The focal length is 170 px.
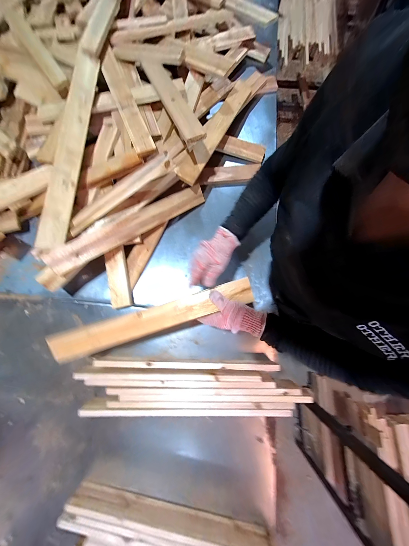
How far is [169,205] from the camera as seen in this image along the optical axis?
0.552 meters

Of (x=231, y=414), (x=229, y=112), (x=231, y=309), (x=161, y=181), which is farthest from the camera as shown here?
(x=229, y=112)

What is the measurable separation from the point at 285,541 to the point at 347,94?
201.1 cm

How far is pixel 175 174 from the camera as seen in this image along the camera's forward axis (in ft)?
1.792

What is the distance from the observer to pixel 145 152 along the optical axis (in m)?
0.507

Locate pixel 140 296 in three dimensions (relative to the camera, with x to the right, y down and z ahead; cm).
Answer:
(-20.4, 7.3, 55.1)

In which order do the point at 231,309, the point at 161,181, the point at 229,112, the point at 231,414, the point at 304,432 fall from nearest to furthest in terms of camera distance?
the point at 231,309 → the point at 231,414 → the point at 161,181 → the point at 229,112 → the point at 304,432

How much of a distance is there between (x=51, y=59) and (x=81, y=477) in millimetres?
1319

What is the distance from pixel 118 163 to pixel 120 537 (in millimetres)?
964

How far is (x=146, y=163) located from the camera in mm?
526

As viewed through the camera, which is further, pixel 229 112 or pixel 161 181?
pixel 229 112

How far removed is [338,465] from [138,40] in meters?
2.060

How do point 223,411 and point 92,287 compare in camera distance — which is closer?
point 223,411

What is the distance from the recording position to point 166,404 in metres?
0.451

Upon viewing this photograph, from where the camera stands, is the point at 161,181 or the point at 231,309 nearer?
the point at 231,309

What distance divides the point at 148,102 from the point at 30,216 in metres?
0.561

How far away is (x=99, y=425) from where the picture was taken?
49.1 cm

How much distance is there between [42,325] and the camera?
533mm

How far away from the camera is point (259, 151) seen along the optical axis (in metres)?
0.638

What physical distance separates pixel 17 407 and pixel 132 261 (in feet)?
1.760

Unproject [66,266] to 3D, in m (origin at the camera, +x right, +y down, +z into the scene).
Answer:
(-0.366, -0.018, 0.463)

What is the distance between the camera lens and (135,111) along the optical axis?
0.545 m

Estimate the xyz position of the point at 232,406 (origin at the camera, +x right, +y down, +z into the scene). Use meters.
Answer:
(0.072, 0.343, 0.446)
